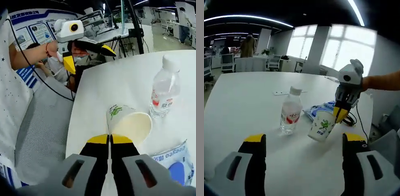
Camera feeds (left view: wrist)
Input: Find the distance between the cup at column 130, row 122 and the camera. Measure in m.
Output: About 0.108m
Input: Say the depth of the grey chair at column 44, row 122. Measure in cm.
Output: About 26.0cm
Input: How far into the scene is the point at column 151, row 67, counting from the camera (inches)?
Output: About 12.8in
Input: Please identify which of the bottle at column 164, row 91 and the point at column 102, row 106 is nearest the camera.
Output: The bottle at column 164, row 91
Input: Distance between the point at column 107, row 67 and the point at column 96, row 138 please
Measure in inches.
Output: About 16.4in
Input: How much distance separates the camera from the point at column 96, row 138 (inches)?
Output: About 3.8in
